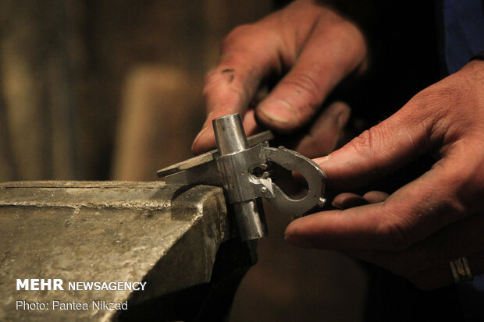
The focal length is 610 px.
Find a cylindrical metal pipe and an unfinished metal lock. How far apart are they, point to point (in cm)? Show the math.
Cylindrical metal pipe: pixel (229, 146), depth ~ 27.7 cm
Unfinished metal lock: pixel (248, 175), depth ~ 27.6 cm
Difference across the image ~ 1.5 cm
Depth difference = 27.7 - 27.6 = 0.1 cm
Distance = sqrt(difference across the image**2 + depth difference**2) = sqrt(1.5**2 + 0.1**2) = 1.5 cm
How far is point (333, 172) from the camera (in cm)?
28.0
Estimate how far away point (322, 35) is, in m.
0.414
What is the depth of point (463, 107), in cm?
27.5
